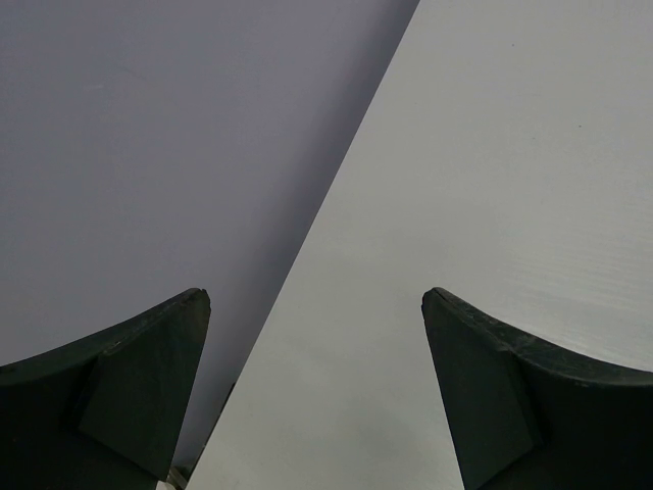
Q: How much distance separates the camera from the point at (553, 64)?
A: 11.4 in or so.
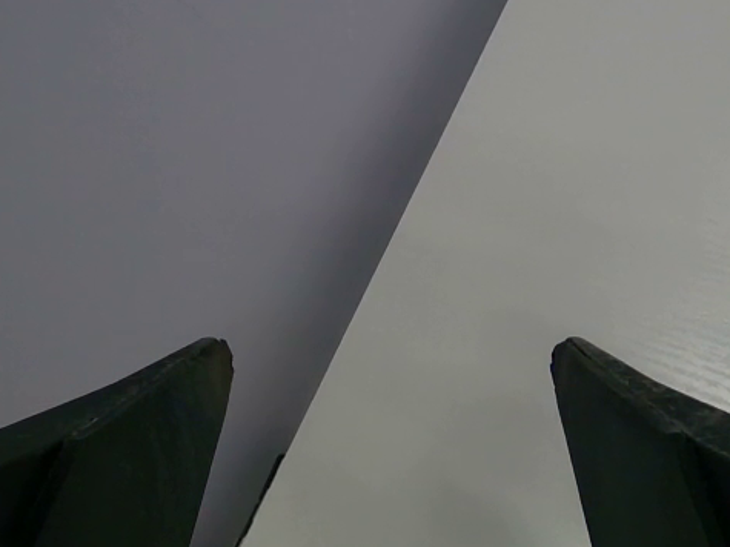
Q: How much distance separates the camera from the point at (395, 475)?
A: 11.0 in or so.
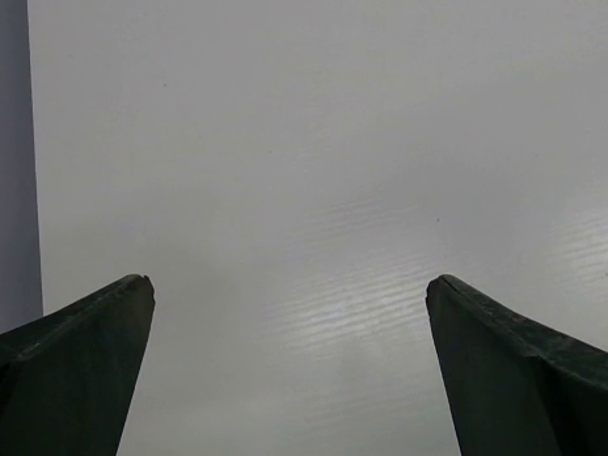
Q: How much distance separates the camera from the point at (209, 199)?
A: 13.6 in or so.
